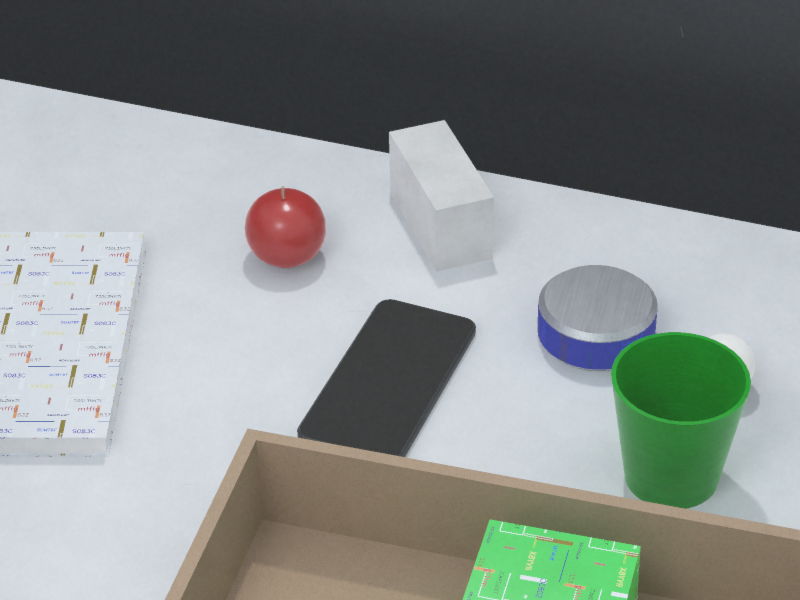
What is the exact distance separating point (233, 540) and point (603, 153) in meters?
0.624

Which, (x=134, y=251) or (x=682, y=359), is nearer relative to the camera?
(x=682, y=359)

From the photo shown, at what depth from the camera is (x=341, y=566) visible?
4.447 feet

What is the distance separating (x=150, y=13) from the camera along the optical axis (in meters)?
1.883

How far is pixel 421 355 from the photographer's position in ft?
4.935

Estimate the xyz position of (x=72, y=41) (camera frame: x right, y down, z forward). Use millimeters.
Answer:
(-300, -237, 1933)

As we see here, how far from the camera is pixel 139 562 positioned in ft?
4.477

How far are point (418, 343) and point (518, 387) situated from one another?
0.265 feet

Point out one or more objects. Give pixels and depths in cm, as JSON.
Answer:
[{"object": "phone", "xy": [389, 379], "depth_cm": 148.5}, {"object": "can", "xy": [594, 315], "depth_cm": 149.4}]

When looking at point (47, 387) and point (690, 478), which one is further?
point (47, 387)

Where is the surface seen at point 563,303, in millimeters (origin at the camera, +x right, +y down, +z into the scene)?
(116, 2, 1505)

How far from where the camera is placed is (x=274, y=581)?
134.6 cm

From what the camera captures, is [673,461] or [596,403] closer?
[673,461]

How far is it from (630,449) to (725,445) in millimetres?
61

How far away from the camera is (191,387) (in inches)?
58.80

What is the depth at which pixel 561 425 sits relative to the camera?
57.42 inches

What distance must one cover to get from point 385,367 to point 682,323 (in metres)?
0.223

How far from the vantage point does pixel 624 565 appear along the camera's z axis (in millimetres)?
1258
